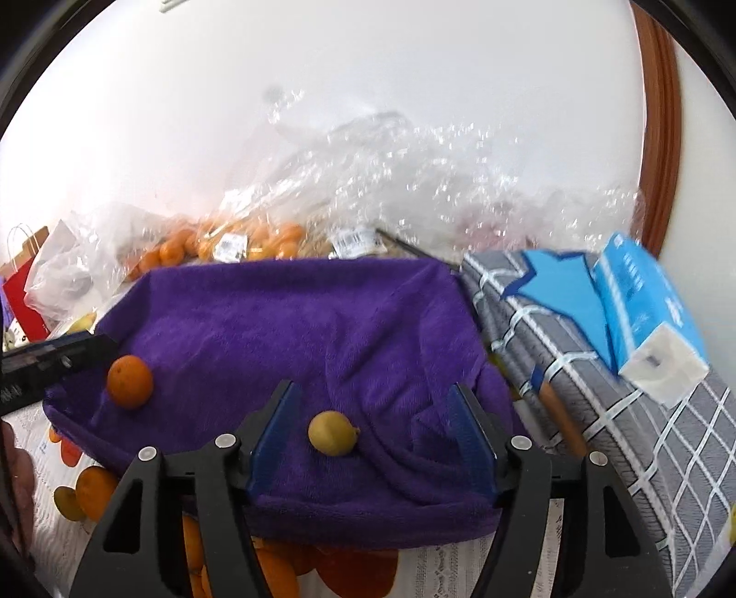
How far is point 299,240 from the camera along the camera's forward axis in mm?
316

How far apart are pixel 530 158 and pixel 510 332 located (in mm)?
300

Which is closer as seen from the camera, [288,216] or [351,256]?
[351,256]

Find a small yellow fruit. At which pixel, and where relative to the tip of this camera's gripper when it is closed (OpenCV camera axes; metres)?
[332,432], offset (-0.022, 0.024, 0.006)

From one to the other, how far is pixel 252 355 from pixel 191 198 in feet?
1.179

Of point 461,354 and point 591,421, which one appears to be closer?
point 591,421

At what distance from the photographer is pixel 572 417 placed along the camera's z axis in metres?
0.118

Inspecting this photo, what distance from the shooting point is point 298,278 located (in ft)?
0.837

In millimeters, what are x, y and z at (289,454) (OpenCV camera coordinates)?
(-47, 79, 140)

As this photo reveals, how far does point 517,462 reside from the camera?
0.215 feet

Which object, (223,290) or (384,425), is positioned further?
(223,290)

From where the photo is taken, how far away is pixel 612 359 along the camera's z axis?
0.153 meters

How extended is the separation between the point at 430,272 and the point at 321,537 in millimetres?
209

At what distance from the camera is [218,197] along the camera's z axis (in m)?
0.376

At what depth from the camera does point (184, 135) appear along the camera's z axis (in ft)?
1.031

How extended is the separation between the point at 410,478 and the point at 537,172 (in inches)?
16.10

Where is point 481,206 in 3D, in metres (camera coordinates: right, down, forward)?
(0.133, -0.132, 0.315)

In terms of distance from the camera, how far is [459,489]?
0.381 feet
